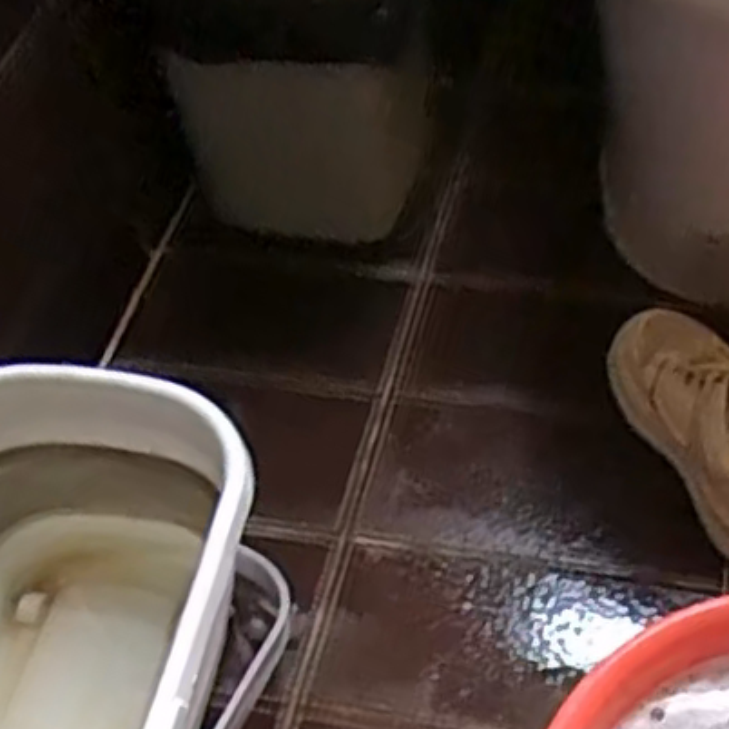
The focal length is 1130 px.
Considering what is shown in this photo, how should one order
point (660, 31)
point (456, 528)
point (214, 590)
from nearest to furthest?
point (214, 590)
point (660, 31)
point (456, 528)

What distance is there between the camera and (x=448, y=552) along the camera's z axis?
0.89m

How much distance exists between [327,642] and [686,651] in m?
0.28

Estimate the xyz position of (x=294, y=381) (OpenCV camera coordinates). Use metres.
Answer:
(-0.063, 0.020, 1.069)

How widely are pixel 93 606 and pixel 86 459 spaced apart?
0.378ft

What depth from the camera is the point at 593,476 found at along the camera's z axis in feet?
3.00

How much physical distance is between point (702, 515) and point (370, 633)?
10.96 inches

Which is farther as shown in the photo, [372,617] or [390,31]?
[390,31]

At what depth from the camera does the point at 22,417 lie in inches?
31.12

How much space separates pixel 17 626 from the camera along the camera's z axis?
0.84m

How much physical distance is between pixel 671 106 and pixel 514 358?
311 mm

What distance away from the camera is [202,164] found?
112.0 centimetres

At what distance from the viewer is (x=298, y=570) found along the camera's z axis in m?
0.88

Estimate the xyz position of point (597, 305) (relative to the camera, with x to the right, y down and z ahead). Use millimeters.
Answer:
(220, -53, 1051)

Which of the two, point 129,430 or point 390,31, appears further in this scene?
point 390,31

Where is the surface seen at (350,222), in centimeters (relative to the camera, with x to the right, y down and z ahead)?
(-1.0, -13.5, 114.1)

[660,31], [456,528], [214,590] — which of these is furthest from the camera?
[456,528]

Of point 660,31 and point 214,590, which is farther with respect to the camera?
point 660,31

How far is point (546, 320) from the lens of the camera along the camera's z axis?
3.499 ft

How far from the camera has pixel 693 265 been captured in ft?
3.29

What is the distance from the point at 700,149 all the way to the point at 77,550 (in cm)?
56.3

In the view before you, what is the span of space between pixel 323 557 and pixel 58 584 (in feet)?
0.65

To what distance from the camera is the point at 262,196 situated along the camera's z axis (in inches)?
44.68
